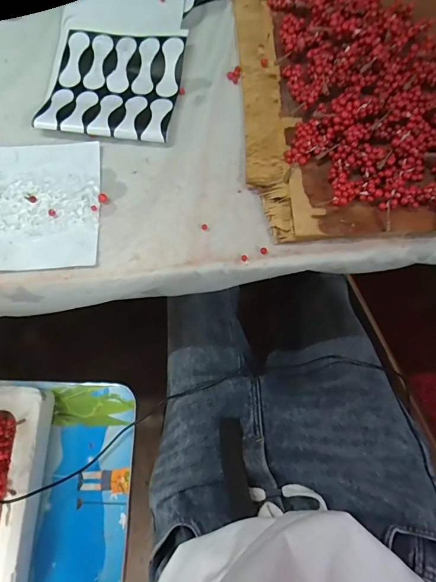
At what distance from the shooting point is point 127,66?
430mm

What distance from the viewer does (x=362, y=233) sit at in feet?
1.202

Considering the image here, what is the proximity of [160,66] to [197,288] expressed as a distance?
0.876 ft

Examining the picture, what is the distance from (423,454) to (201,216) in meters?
0.423

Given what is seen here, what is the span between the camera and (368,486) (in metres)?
0.397

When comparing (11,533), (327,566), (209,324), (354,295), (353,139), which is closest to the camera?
(327,566)

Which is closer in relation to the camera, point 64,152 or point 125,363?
point 64,152

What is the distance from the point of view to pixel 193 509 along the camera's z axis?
422mm

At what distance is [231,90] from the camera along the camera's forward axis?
427 mm

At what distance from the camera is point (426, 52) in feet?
1.360

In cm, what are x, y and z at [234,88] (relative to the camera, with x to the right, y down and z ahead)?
(1.9, -23.7, 42.7)

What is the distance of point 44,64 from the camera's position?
16.99 inches

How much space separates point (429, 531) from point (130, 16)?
0.672 metres

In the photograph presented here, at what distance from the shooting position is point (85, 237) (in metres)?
0.368

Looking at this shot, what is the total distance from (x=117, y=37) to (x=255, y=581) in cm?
56.3

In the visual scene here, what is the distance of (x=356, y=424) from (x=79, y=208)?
16.62 inches

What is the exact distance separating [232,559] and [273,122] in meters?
0.445

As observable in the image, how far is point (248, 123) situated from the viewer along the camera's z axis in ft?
1.357

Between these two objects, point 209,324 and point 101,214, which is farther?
point 209,324

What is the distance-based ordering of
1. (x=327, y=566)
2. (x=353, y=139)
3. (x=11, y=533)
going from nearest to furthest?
(x=327, y=566)
(x=353, y=139)
(x=11, y=533)

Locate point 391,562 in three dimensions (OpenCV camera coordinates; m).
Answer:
(0.158, 0.248, 0.333)

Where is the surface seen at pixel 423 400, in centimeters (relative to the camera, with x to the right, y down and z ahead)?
(45.0, 23.9, 79.6)

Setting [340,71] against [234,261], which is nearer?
[234,261]
